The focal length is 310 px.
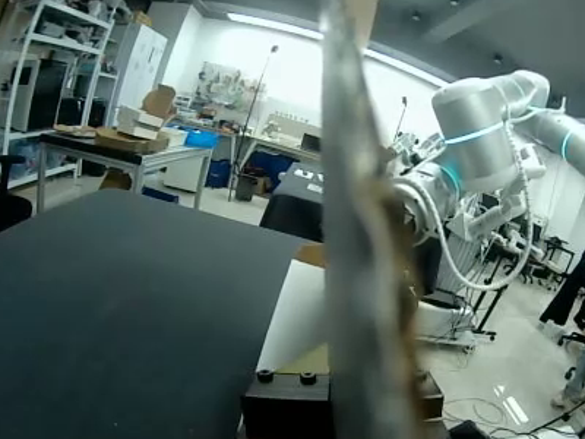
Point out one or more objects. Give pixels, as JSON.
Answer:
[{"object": "cardboard panel", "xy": [364, 242]}]

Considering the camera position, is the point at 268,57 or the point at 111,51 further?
the point at 268,57

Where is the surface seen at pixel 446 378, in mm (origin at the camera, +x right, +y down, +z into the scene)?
(827, 882, 1378)

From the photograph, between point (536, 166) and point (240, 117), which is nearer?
point (536, 166)

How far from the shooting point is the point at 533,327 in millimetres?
2189

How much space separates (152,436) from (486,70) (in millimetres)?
5529

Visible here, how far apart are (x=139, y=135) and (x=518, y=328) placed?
319.6cm

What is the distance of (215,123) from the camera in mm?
4363

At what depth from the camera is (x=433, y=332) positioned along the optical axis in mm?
1576

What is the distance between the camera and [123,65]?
9.395ft

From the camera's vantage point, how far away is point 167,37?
355.2cm

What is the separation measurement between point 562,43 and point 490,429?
4.125 metres

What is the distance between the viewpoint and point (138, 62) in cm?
306.7

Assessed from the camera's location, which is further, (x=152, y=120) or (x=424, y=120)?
(x=424, y=120)

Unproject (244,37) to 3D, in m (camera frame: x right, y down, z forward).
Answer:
(-0.856, -2.881, 4.249)

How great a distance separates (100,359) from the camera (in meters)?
0.239

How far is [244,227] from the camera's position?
2.287 ft

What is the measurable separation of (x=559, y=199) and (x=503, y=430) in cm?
486.7
